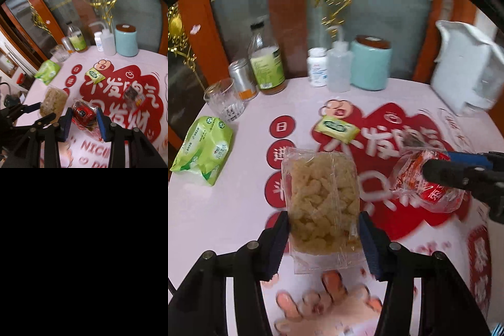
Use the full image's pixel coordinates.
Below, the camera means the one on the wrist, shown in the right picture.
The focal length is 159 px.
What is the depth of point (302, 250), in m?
0.108
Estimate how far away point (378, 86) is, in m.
0.344
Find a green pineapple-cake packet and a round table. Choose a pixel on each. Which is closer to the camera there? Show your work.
Green pineapple-cake packet: at (337, 128), depth ≈ 27.4 cm
Round table: at (224, 220), depth ≈ 22.2 cm
Depths: 22.2 < 27.4
Closer to the camera: round table
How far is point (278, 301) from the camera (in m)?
0.167
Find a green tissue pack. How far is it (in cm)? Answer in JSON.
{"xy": [202, 150], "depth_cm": 24.0}
